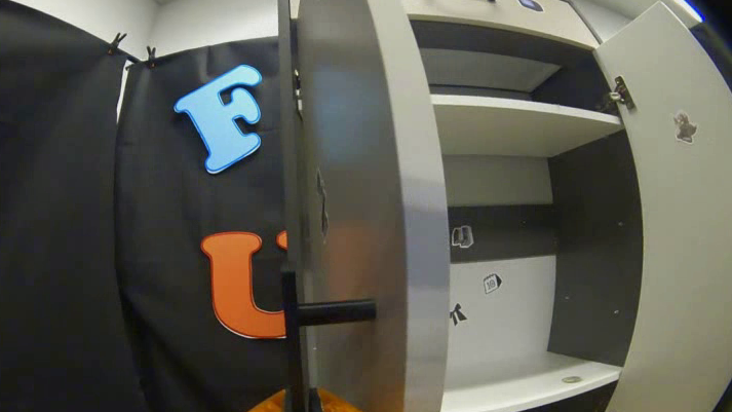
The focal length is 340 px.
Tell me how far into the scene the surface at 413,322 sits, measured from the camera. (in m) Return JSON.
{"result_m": 0.10}

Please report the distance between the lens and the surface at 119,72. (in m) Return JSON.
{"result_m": 0.71}

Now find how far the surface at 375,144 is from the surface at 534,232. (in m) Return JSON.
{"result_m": 0.58}

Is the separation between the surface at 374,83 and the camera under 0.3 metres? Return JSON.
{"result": true}

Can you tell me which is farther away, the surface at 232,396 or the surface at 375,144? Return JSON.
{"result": "surface at 232,396"}

